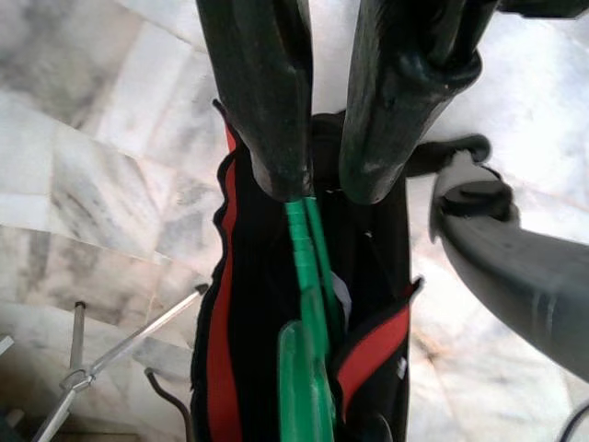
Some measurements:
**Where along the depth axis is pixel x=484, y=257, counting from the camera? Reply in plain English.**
Looking through the camera, pixel x=484, y=257 is about 330 mm away.

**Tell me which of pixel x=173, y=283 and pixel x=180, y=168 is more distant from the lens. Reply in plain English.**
Comparing pixel x=180, y=168 and pixel x=173, y=283, the more distant object is pixel x=173, y=283.

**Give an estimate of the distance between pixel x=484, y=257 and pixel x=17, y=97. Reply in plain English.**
The Euclidean distance from pixel x=484, y=257 to pixel x=17, y=97 measures 1003 mm.

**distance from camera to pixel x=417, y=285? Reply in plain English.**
The range from the camera to pixel x=417, y=285 is 198 mm.

